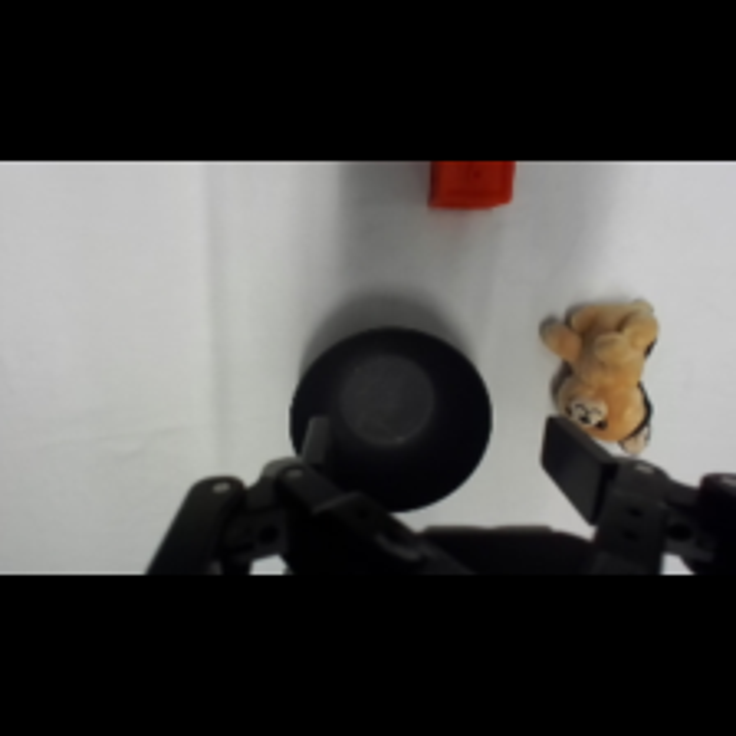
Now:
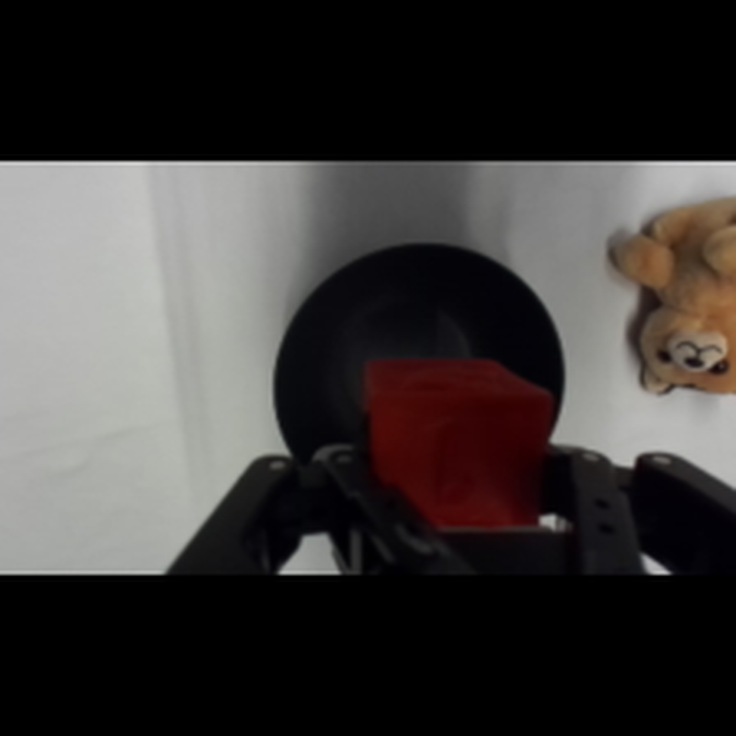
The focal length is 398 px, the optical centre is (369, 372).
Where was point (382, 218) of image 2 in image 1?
[377, 294]
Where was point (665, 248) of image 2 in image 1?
[576, 335]
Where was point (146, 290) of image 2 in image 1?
[199, 331]
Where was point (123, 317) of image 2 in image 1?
[181, 349]
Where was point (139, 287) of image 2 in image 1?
[195, 329]
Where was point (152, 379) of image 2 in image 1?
[198, 395]
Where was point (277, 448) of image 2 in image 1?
[286, 452]
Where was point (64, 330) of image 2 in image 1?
[136, 355]
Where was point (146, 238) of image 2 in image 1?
[203, 294]
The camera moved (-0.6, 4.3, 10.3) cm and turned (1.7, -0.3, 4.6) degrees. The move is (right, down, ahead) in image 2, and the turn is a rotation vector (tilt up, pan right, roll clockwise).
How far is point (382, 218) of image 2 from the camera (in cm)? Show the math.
Same point in image 1: (377, 294)
Lens distortion: small
With the camera's turn undone = (377, 294) rotated by (-1.7, 0.3, -4.6) degrees = (373, 306)
Shift in y = 306 − 218 = 88 px
Pixels from centre = 306 − 372 = -66 px
Depth = (focal length × move down − pixels from centre × move ahead) ÷ shift = (398 × 4.3 − (-66) × 10.3) ÷ 88 = (1711.4 − (-679.8)) ÷ 88 = 2391.2 ÷ 88 = 27.2 cm
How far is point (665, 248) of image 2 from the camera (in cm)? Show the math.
Same point in image 1: (576, 335)
Lens distortion: small
With the camera's turn undone = (576, 335) rotated by (-1.7, 0.3, -4.6) degrees = (575, 330)
Shift in x = 575 − 665 = -90 px
Pixels from centre = 575 − 369 = 206 px
Depth = (focal length × move right − pixels from centre × move ahead) ÷ shift = (398 × (-0.6) − 206 × 10.3) ÷ (-90) = (-238.8 − 2121.8) ÷ (-90) = -2360.6 ÷ (-90) = 26.2 cm
